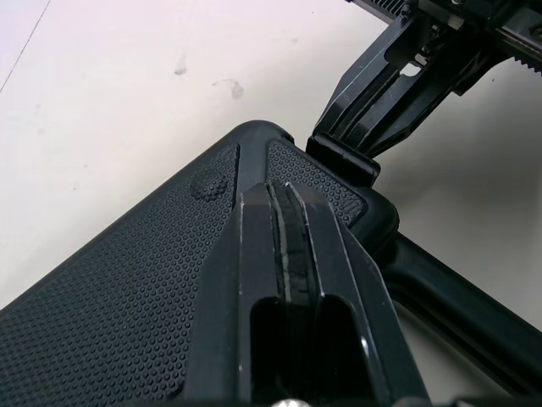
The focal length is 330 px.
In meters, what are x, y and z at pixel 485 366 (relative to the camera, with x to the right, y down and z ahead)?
(0.074, 0.057, 0.113)

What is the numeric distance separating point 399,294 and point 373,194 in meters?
0.043

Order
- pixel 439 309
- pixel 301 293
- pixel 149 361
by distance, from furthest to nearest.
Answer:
pixel 439 309
pixel 149 361
pixel 301 293

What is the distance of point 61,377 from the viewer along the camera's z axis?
90mm

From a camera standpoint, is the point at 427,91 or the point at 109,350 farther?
the point at 427,91

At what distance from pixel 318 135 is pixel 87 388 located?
0.349ft

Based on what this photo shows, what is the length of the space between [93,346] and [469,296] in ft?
0.409

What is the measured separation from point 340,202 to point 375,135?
3.8 centimetres

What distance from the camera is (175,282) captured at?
9.8cm

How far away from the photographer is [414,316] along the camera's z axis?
0.132m

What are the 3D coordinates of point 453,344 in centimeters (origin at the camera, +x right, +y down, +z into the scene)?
(6.7, 5.2, 12.1)

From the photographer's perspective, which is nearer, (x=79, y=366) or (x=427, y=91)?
(x=79, y=366)

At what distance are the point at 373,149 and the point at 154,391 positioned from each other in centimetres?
10.9

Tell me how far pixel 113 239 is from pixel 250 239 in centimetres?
6.8

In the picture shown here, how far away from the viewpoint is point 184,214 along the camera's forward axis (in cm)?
11.0

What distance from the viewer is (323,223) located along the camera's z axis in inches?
2.69

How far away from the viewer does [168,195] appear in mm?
116

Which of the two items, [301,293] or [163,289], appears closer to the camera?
[301,293]

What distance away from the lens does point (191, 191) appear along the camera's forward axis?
0.114m

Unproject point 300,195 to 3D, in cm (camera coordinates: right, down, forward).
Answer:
(0.7, -0.2, 7.8)

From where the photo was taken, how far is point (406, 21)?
127 mm

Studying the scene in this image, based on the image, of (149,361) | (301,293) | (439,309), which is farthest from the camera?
(439,309)

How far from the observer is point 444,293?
121 mm
